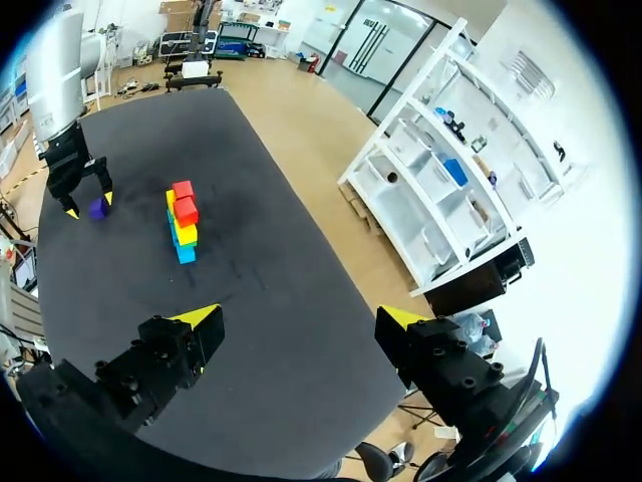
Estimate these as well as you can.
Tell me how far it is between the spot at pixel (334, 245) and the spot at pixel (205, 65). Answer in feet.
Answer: 7.7 feet
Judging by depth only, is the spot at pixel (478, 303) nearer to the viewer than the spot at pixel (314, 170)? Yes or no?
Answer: yes
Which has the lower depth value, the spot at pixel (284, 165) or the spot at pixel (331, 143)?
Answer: the spot at pixel (284, 165)
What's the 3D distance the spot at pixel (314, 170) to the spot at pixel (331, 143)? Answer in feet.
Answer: 1.8 feet
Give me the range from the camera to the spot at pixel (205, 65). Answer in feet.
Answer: 5.2 feet
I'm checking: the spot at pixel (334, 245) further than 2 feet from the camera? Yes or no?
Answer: yes
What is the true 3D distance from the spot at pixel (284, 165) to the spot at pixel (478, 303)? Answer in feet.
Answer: 6.2 feet
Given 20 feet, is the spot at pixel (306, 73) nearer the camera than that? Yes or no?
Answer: yes
